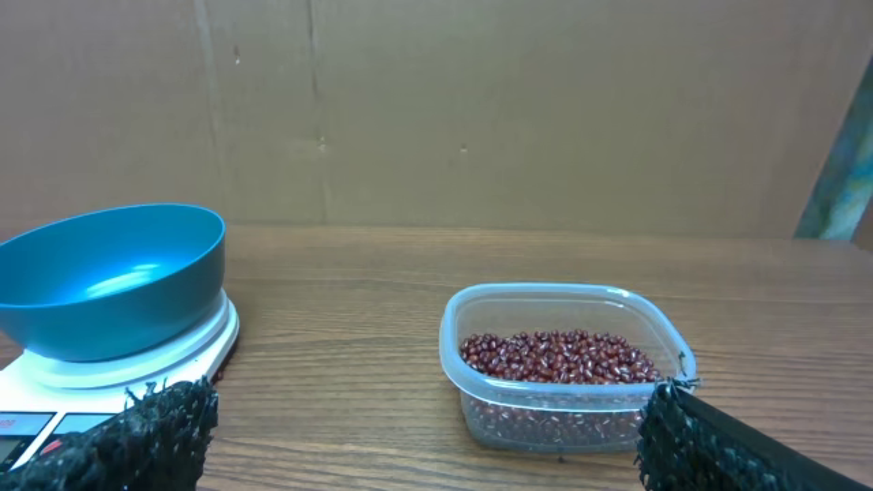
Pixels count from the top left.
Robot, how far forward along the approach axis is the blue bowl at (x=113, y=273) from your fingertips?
Something like 282 mm.
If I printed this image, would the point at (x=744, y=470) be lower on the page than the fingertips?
Yes.
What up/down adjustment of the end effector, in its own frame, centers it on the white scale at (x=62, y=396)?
It's 154 mm down.
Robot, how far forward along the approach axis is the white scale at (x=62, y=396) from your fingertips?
Something like 161 mm.
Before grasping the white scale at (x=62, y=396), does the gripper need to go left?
Yes.
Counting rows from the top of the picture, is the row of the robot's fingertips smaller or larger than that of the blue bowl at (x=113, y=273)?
The row number is larger for the robot's fingertips.
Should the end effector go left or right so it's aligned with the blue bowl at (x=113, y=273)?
For the blue bowl at (x=113, y=273), it's left.
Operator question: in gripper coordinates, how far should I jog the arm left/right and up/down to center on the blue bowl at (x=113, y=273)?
It's 296 mm left and 122 mm down.
